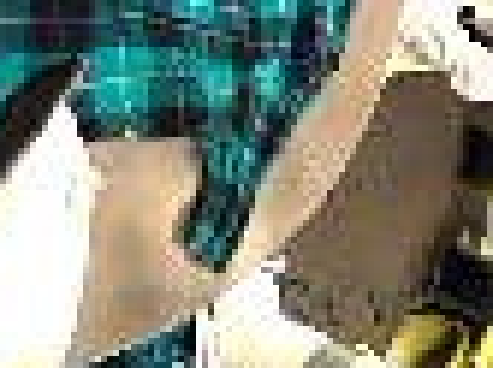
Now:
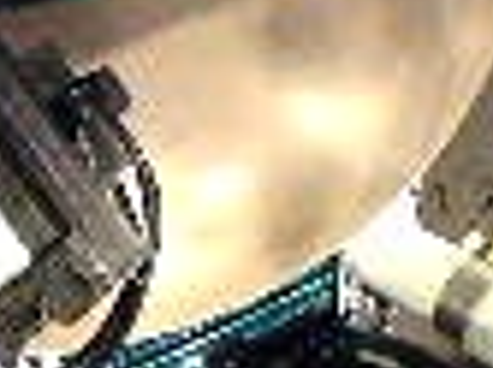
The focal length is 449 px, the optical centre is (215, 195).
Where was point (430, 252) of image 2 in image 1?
[292, 338]
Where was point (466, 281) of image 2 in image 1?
[325, 365]
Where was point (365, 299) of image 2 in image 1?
out of view
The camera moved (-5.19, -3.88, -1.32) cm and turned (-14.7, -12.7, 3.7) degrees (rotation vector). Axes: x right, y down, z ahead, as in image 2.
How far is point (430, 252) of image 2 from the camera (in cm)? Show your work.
Match in image 1: (292, 338)
Lens distortion: too large to triangulate
Depth ~ 46.1 cm
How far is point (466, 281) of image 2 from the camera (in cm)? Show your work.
Match in image 1: (325, 365)
Lens distortion: too large to triangulate
Depth ~ 41.8 cm
